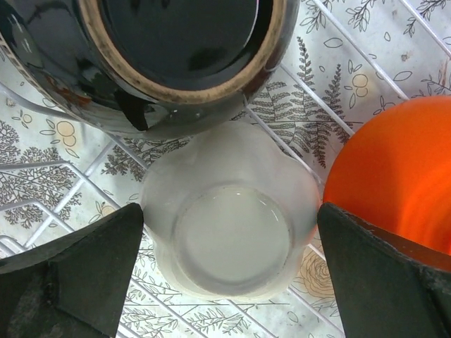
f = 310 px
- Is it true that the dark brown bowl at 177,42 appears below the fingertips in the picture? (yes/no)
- No.
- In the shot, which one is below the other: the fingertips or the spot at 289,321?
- The spot at 289,321.
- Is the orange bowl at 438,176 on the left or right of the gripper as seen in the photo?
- Right.
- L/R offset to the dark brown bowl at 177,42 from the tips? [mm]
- 13 millimetres left.
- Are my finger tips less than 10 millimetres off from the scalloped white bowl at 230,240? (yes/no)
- No.
